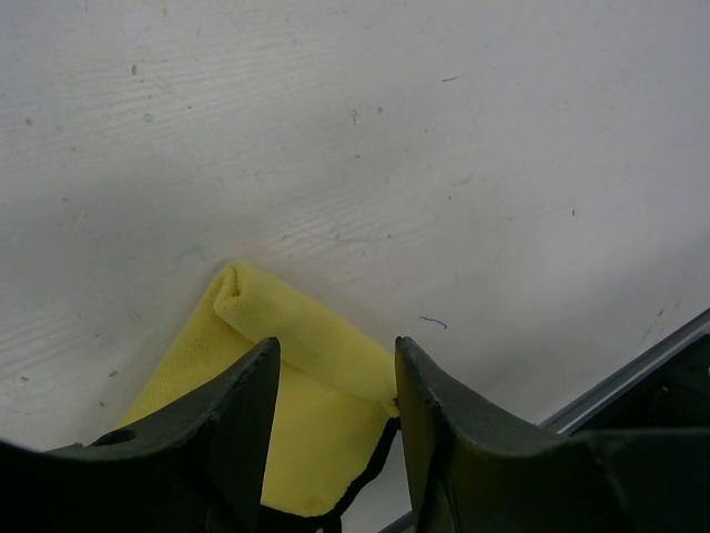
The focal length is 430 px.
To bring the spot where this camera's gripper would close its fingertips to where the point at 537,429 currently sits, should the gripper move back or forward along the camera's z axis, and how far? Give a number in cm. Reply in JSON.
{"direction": "back", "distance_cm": 7.7}

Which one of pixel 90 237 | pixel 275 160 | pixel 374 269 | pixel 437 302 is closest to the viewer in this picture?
pixel 90 237

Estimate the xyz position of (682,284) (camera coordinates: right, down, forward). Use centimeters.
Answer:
(30.5, 1.4, 40.7)

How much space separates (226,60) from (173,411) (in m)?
0.162

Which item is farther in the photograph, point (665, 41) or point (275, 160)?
point (665, 41)

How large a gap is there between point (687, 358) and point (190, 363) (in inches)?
18.06

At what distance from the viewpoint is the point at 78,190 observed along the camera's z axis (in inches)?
6.96

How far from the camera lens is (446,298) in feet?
0.913

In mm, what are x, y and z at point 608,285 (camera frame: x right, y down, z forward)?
(203, 13, 353)

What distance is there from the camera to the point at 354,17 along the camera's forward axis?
211 millimetres

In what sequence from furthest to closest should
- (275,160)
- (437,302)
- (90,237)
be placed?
(437,302), (275,160), (90,237)

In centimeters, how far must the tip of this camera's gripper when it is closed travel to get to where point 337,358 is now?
8.2

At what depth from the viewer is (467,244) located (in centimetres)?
27.6

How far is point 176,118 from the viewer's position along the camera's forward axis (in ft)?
0.613

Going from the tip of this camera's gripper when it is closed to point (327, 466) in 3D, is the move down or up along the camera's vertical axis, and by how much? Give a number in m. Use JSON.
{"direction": "down", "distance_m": 0.088}

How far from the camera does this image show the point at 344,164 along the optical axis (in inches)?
8.91

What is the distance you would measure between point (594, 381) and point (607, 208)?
0.154 metres

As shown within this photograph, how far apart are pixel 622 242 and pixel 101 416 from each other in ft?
1.236

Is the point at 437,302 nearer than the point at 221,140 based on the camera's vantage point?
No

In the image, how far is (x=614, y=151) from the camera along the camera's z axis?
12.53 inches

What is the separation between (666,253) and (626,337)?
82 millimetres

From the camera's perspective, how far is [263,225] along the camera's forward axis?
0.704 feet

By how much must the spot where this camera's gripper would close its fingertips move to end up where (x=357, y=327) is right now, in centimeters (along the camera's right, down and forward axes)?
(0.6, 0.9, 10.5)

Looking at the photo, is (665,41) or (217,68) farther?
(665,41)

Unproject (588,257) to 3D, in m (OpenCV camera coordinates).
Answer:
(0.175, -0.010, 0.333)

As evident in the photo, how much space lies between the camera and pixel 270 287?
206mm

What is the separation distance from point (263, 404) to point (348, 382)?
118mm
